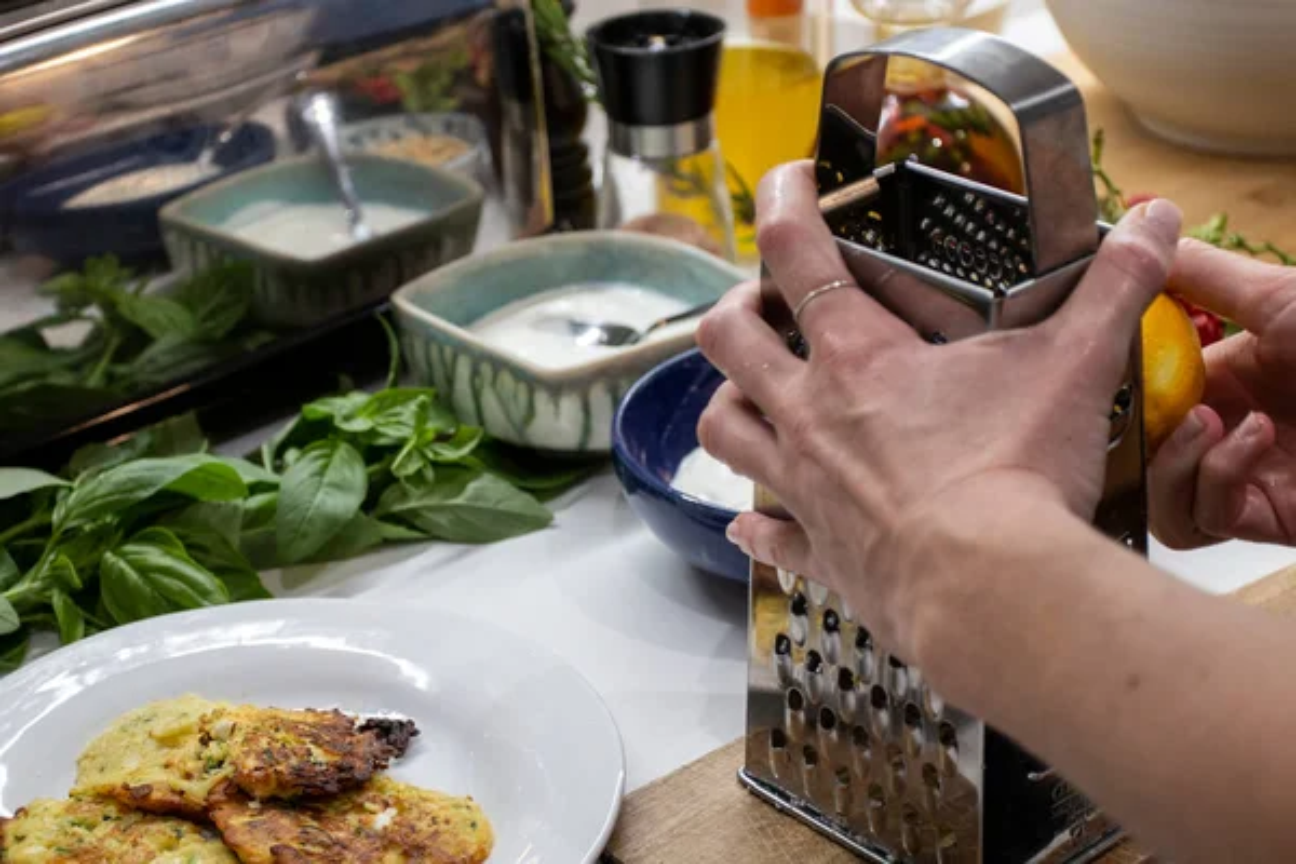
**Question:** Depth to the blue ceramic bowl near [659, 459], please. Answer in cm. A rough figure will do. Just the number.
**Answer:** 97

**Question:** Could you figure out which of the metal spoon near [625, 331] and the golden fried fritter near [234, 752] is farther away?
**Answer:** metal spoon

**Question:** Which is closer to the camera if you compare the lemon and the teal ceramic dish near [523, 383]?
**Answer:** lemon

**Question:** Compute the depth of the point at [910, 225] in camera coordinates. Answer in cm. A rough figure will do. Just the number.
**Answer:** 79

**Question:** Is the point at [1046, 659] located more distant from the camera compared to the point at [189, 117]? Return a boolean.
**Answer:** false

